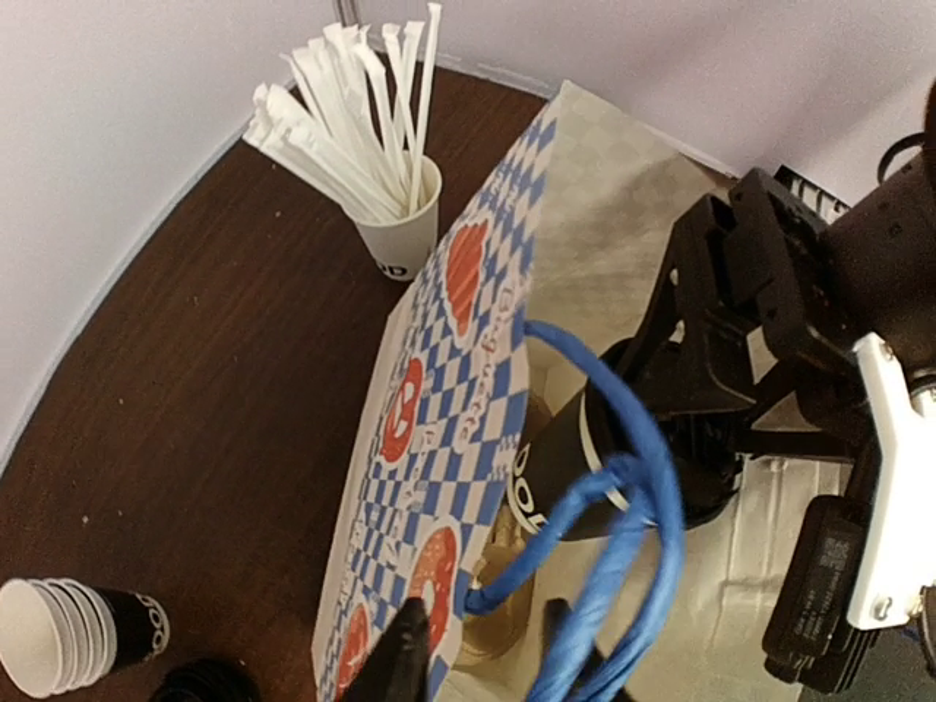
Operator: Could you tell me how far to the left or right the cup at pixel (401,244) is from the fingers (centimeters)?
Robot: 7.4 left
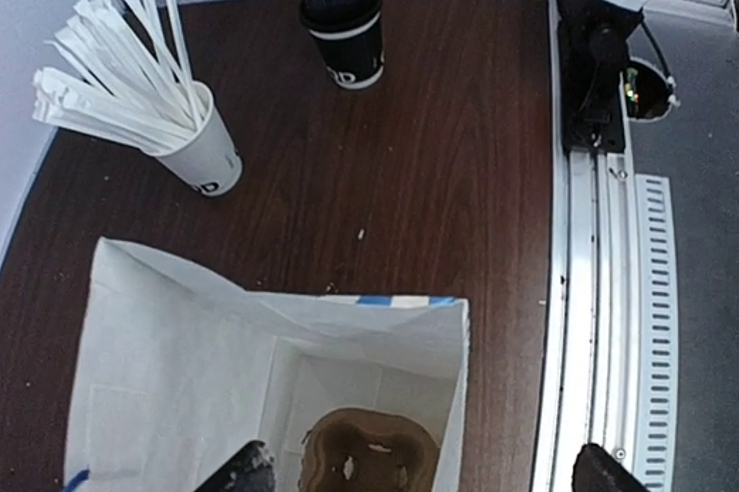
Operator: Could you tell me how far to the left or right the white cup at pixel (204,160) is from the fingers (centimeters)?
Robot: 21.3 left
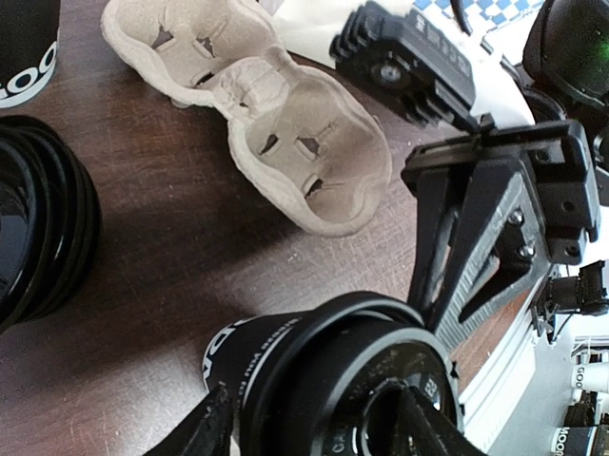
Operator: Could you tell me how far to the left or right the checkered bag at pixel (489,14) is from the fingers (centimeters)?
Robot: 13.4 right
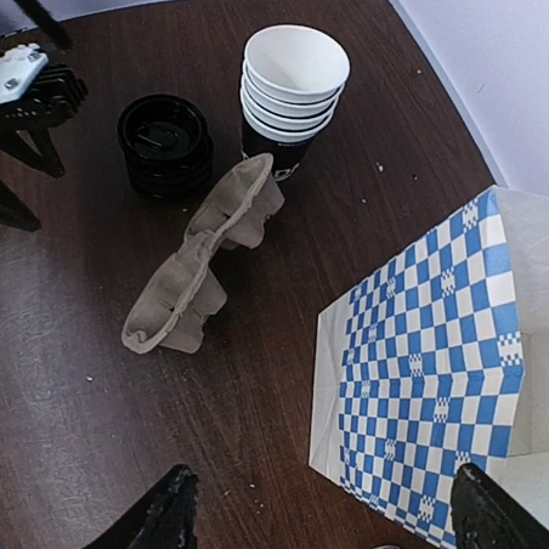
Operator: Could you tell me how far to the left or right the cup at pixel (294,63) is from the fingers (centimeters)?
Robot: 2.2 left
